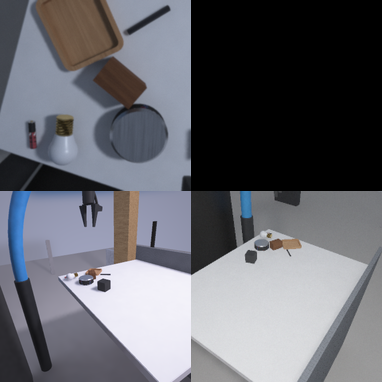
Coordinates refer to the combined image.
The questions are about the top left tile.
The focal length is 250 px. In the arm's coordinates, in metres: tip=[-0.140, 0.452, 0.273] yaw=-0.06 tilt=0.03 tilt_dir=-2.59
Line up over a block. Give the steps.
Block: at (120, 82)
Going straight down, the gripper lands at: (120, 79)
Error right in the image ~ -0.001 m
Error up in the image ~ -0.005 m
Image right, in the arm's axes = (cos(yaw), sin(yaw)) = (cos(-0.06), sin(-0.06)) = (0.998, -0.060)
Image up, in the arm's axes = (-sin(yaw), cos(yaw)) = (0.060, 0.998)
Move = error right * image right + error up * image up = -0.001 * (0.998, -0.060) + (-0.005) * (0.060, 0.998) = (-0.001, -0.005) m
Goal = tip + move = (-0.140, 0.452) + (-0.001, -0.005) = (-0.141, 0.447) m
Length of the move = sqrt((-0.001)**2 + (-0.005)**2) = 0.005 m
Lined up before the move (within 0.02 m)? 0.005 < 0.02, so yes
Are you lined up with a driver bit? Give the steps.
Driver bit: at (148, 19)
Going straight down, the gripper lands at: (120, 79)
Error right in the image ~ 0.034 m
Error up in the image ~ 0.081 m
Image right, in the arm's axes = (cos(yaw), sin(yaw)) = (cos(-0.06), sin(-0.06)) = (0.998, -0.060)
Image up, in the arm's axes = (-sin(yaw), cos(yaw)) = (0.060, 0.998)
Move = error right * image right + error up * image up = 0.034 * (0.998, -0.060) + 0.081 * (0.060, 0.998) = (0.039, 0.079) m
Goal = tip + move = (-0.140, 0.452) + (0.039, 0.079) = (-0.101, 0.531) m
Length of the move = sqrt(0.039**2 + 0.079**2) = 0.088 m
Lined up (within 0.02 m)? 0.088 >= 0.02, so no
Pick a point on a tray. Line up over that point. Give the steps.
Tray: at (80, 30)
Going straight down, the gripper lands at: (120, 79)
Error right in the image ~ -0.063 m
Error up in the image ~ 0.063 m
Image right, in the arm's axes = (cos(yaw), sin(yaw)) = (cos(-0.06), sin(-0.06)) = (0.998, -0.060)
Image up, in the arm's axes = (-sin(yaw), cos(yaw)) = (0.060, 0.998)
Move = error right * image right + error up * image up = -0.063 * (0.998, -0.060) + 0.063 * (0.060, 0.998) = (-0.059, 0.067) m
Goal = tip + move = (-0.140, 0.452) + (-0.059, 0.067) = (-0.199, 0.519) m
Length of the move = sqrt((-0.059)**2 + 0.067**2) = 0.089 m
Lined up before the move (within 0.02 m)? 0.089 >= 0.02, so no
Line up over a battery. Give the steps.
Battery: at (32, 134)
Going straight down, the gripper lands at: (120, 79)
Error right in the image ~ -0.136 m
Error up in the image ~ -0.097 m
Image right, in the arm's axes = (cos(yaw), sin(yaw)) = (cos(-0.06), sin(-0.06)) = (0.998, -0.060)
Image up, in the arm's axes = (-sin(yaw), cos(yaw)) = (0.060, 0.998)
Move = error right * image right + error up * image up = -0.136 * (0.998, -0.060) + (-0.097) * (0.060, 0.998) = (-0.142, -0.089) m
Goal = tip + move = (-0.140, 0.452) + (-0.142, -0.089) = (-0.282, 0.363) m
Length of the move = sqrt((-0.142)**2 + (-0.089)**2) = 0.168 m
Lined up before the move (within 0.02 m)? 0.168 >= 0.02, so no
